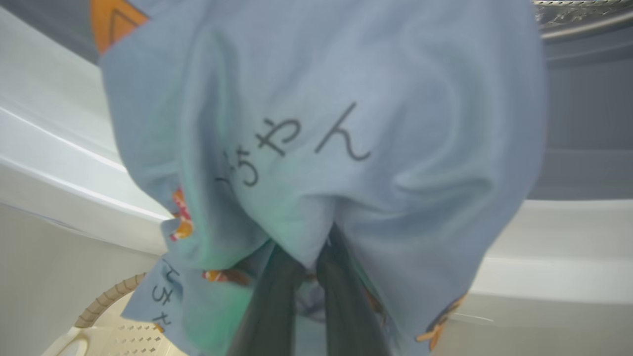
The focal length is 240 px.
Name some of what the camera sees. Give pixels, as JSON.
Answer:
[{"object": "clothes", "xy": [321, 124]}]

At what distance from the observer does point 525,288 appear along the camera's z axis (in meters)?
0.111

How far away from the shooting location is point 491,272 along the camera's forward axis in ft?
0.392

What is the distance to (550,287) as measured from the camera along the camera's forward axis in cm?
10.6

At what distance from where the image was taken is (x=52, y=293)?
0.282 metres

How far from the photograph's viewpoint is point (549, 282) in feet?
0.348
